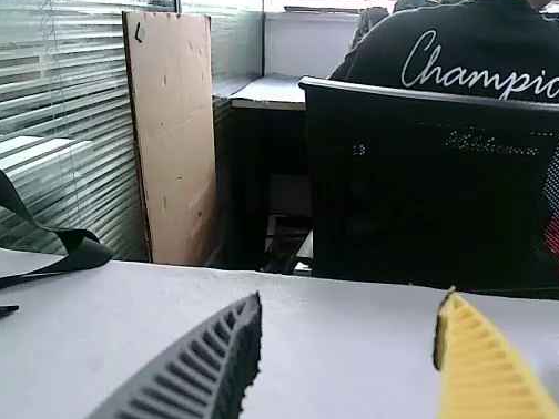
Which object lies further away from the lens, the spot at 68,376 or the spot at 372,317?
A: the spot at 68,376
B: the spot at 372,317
B

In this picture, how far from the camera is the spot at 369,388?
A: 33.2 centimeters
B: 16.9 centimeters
A

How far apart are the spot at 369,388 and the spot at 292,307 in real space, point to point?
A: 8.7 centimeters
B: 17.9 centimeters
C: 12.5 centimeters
A

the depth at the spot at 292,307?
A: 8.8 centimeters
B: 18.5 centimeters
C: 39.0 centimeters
C

